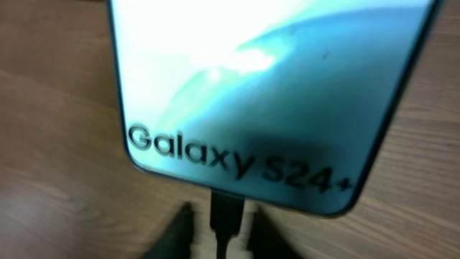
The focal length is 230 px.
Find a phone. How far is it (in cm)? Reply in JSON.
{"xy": [262, 82], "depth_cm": 5.6}
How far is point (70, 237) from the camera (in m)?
0.381
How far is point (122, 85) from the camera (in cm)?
6.6
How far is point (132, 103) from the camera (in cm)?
6.7
